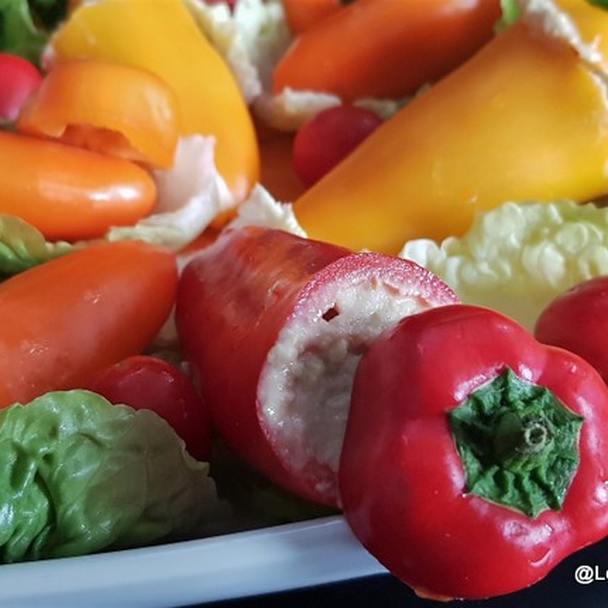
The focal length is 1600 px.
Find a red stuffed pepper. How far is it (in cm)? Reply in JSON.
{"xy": [478, 454], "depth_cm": 22.0}
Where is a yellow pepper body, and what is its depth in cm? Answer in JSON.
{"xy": [477, 148], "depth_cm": 30.6}
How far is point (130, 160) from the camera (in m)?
0.312
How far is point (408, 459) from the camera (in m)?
0.220
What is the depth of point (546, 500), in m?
0.219
